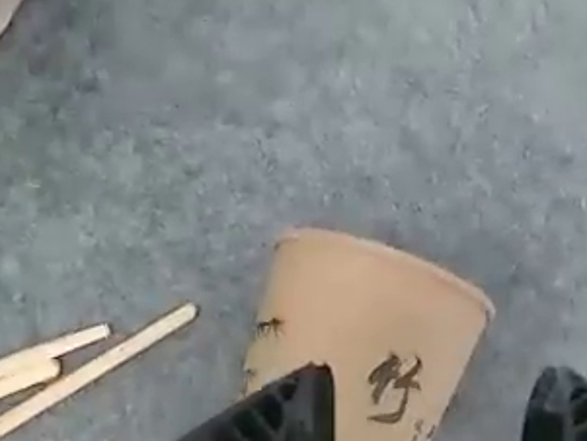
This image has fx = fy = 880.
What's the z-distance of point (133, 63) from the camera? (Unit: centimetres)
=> roughly 32.0 centimetres
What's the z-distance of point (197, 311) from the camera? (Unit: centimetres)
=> roughly 30.1 centimetres
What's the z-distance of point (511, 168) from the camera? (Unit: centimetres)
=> roughly 35.9 centimetres
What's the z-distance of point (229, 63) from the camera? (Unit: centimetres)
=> roughly 33.2 centimetres
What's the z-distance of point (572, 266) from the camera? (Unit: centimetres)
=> roughly 35.5 centimetres
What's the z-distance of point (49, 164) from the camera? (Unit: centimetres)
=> roughly 30.1 centimetres
